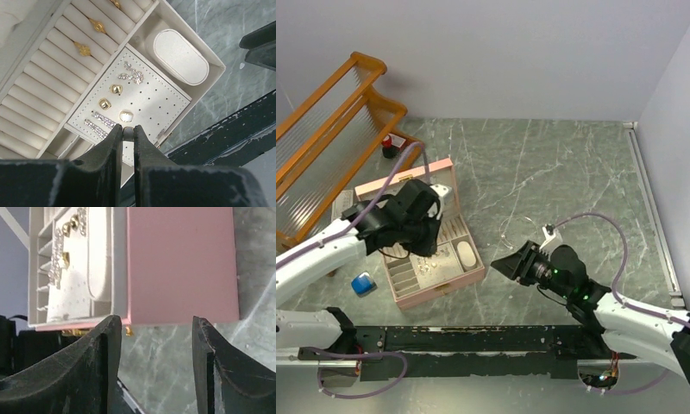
[request] Is it the point at (56, 316) or the point at (199, 217) that's closer to the camera?
[reply] point at (199, 217)
[request] Is it the box @ (180, 208) or the point at (3, 286) that's closer to the camera?
[reply] box @ (180, 208)
[request] Is it the point at (225, 408) or the point at (173, 404) that's closer to the camera?
[reply] point at (225, 408)
[request] Is it the point at (126, 300) or the point at (151, 348) that's closer to the camera?
[reply] point at (126, 300)
[request] If you stretched a string from the box @ (180, 208) straight to the point at (151, 348), how long would it be? Measure in m. Leave out the unit.
[reply] 0.151
[request] Not the pixel distance, the real one: how far is the point at (225, 408) from the point at (3, 286)? Measure in m. Leave out the unit.
[reply] 0.769
